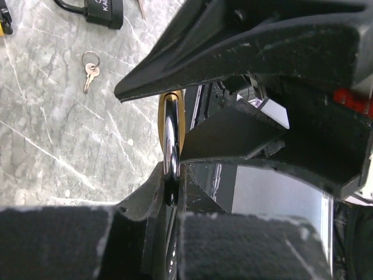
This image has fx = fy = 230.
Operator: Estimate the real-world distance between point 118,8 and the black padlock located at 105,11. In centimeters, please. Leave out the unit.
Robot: 2.0
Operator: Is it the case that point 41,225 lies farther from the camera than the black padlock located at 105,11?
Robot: nope
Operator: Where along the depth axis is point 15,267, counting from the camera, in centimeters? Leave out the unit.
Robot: 3.0
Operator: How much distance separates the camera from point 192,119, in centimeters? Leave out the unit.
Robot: 41.5
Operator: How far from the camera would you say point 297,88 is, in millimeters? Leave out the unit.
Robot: 118
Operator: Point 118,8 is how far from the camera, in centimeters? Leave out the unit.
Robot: 31.7
